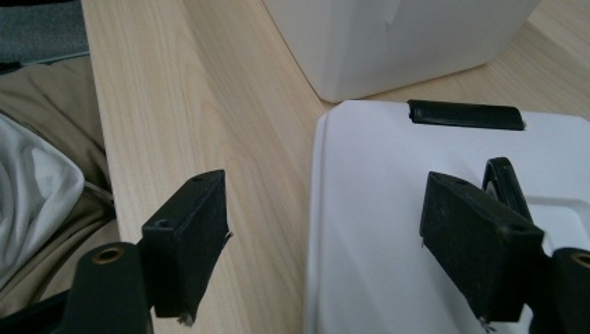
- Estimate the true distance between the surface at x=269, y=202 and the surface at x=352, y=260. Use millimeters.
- 63 millimeters.
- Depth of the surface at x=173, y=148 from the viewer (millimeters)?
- 197 millimeters.
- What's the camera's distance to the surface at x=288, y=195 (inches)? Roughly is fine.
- 7 inches.
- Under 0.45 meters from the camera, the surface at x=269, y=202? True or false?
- True.
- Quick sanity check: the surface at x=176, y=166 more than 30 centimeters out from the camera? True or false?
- False.
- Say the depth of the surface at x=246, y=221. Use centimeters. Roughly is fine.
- 17 centimeters.
